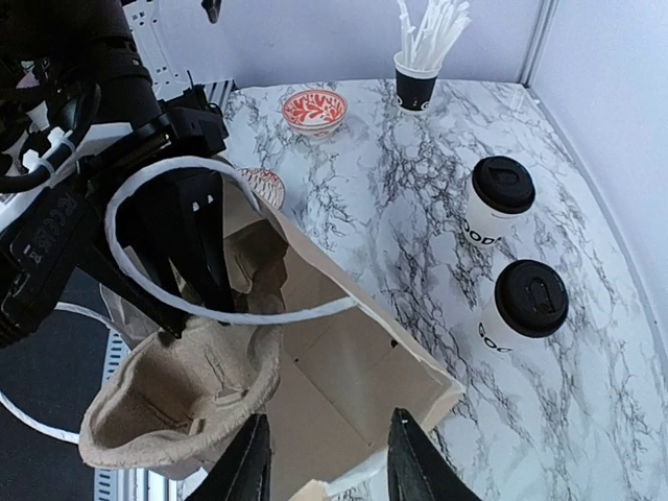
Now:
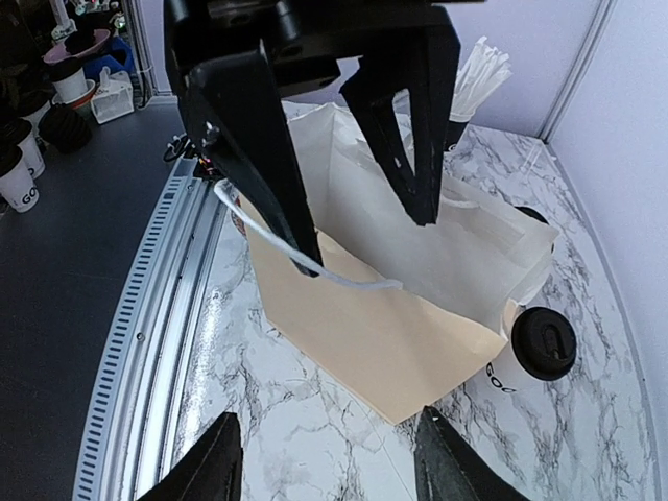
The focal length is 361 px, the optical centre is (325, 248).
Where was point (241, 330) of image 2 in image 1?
hidden
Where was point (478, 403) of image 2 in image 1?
[474, 366]
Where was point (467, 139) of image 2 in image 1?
[441, 94]
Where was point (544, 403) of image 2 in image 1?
[546, 359]
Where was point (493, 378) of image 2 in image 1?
[486, 338]
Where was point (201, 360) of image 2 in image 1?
hidden
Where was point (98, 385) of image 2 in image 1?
hidden
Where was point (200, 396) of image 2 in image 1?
hidden
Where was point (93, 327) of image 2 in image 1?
[93, 339]
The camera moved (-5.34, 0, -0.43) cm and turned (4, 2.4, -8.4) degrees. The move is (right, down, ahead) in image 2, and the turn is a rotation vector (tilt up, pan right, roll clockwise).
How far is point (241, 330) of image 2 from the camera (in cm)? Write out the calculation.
In image 1: hidden, so can't triangulate
Depth ≈ 44.6 cm
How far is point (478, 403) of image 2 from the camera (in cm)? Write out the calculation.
In image 1: (474, 366)
Lens distortion: too large to triangulate
Depth ≈ 40.5 cm
